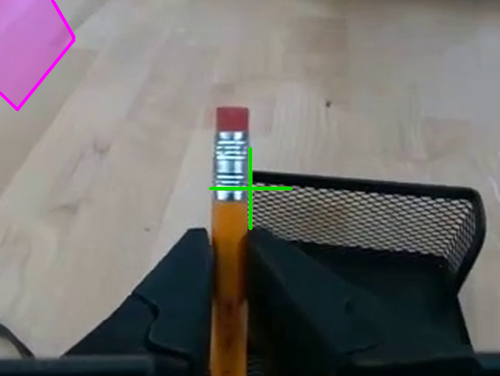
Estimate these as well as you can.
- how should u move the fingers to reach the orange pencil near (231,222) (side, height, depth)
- 1 millimetre to the right; 7 millimetres up; 4 millimetres back.
